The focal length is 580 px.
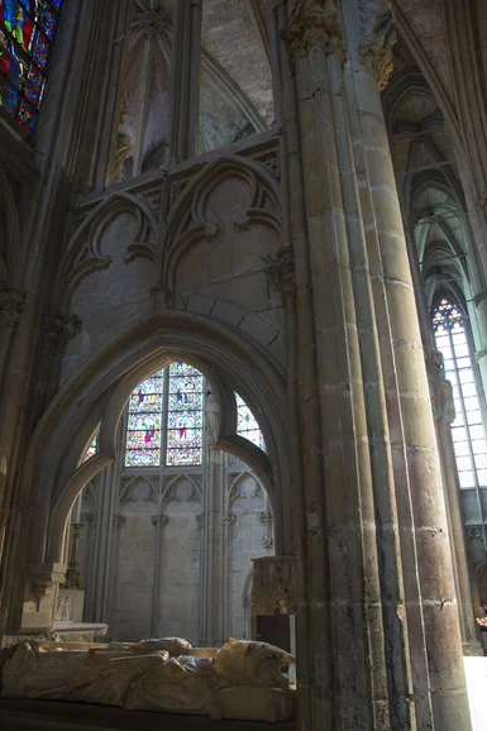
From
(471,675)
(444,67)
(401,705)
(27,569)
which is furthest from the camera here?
(444,67)

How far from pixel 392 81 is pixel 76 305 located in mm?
8725

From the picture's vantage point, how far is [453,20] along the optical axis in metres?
10.7

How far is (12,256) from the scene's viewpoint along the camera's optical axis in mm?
6719

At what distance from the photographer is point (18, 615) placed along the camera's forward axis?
5.45 m

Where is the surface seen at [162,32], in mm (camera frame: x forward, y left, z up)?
(12573, 1738, 7154)

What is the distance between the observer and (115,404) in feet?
20.4

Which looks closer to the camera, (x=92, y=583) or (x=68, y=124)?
(x=68, y=124)

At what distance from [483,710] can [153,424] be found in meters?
10.5

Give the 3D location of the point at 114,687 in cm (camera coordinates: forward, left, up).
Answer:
(448, 100, -248)

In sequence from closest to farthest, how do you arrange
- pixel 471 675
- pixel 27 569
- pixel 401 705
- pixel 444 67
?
pixel 401 705
pixel 27 569
pixel 471 675
pixel 444 67

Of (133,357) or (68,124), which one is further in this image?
(68,124)

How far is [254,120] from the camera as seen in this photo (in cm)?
1403

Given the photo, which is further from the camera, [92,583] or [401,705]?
[92,583]

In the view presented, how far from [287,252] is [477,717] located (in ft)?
13.3

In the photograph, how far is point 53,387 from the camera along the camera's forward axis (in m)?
6.38

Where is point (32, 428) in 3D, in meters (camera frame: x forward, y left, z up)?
(6.16, 2.23, -0.66)

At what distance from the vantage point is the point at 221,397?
5.66 meters

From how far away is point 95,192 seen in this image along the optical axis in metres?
7.29

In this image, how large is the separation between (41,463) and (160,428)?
27.4ft

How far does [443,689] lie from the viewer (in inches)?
138

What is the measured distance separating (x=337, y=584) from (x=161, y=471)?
1047 centimetres

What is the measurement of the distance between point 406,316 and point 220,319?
193cm
